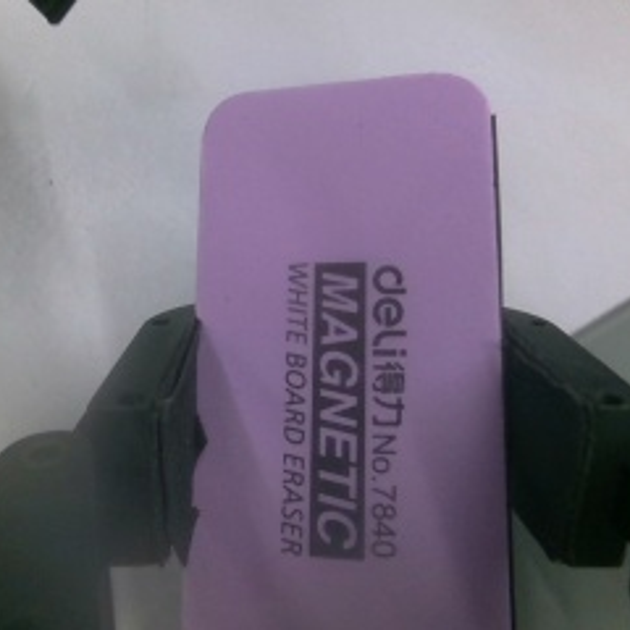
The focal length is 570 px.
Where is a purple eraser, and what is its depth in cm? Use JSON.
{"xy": [350, 494], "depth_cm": 7.6}
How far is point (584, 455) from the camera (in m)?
0.065
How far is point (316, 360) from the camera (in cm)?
8.0
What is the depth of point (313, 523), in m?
0.077
